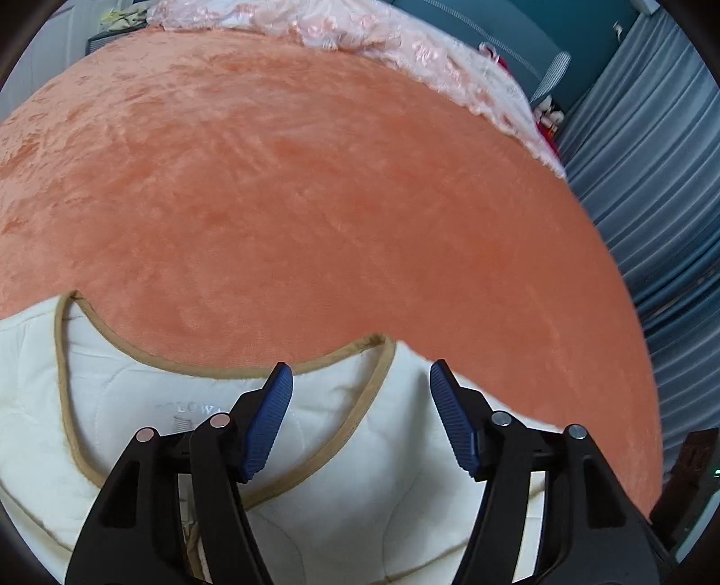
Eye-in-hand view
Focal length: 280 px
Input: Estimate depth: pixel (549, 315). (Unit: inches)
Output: It's roughly 10.8 in from the lens.
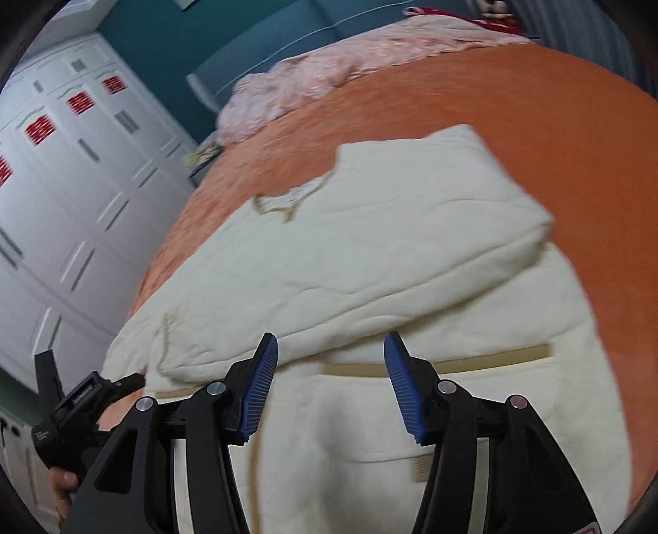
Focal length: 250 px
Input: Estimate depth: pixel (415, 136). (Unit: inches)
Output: It's roughly 14.0 in from the lens.
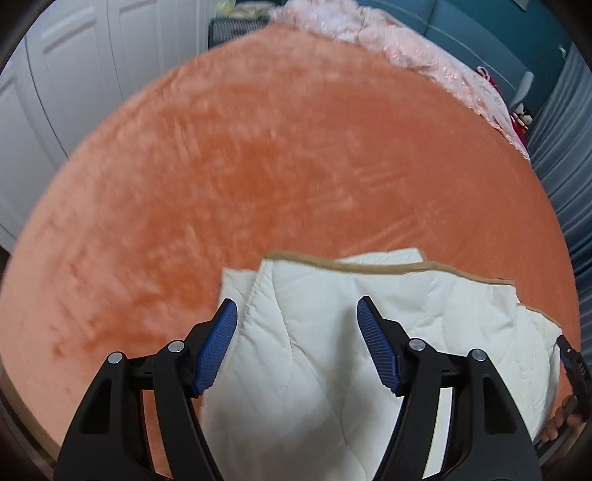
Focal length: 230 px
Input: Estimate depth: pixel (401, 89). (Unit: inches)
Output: It's roughly 22.1 in from the lens.
